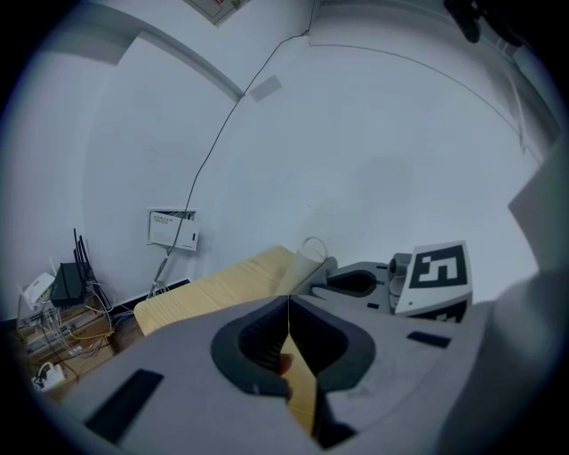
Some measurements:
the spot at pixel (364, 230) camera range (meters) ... 0.520
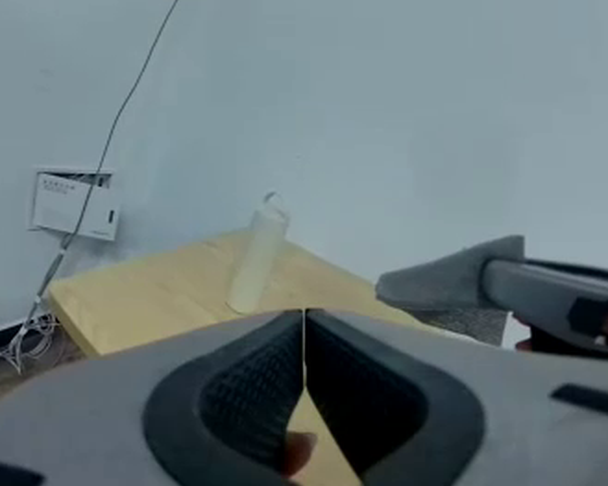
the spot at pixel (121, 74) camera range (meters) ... 0.713
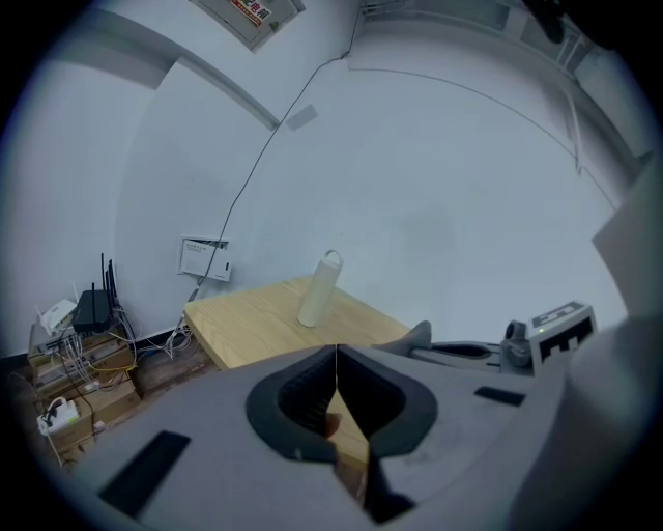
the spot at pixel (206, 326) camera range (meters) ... 0.241
